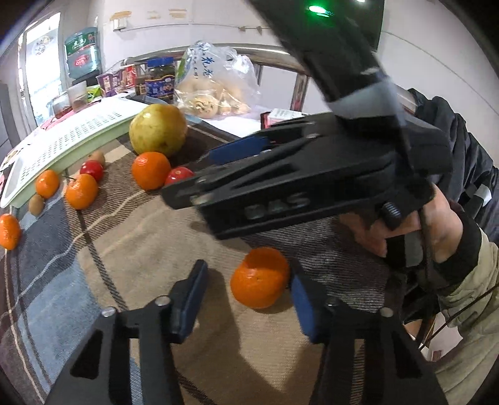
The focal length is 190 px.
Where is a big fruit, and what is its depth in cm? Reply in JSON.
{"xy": [158, 128], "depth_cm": 16.8}
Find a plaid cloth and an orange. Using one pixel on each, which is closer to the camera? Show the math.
Plaid cloth: at (122, 252), depth ≈ 12.6 cm
Orange: at (260, 279), depth ≈ 9.7 cm
Comparison: 9.7 < 12.6
Closer: orange
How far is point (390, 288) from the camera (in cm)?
12.2
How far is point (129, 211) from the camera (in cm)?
15.3
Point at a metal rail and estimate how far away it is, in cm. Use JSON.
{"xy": [262, 55], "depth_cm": 34.2}
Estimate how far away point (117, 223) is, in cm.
14.3
